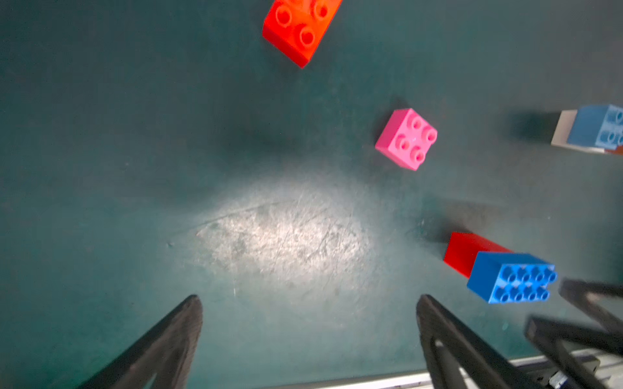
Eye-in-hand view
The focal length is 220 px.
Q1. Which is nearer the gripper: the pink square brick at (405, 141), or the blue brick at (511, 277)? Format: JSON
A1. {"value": "pink square brick"}

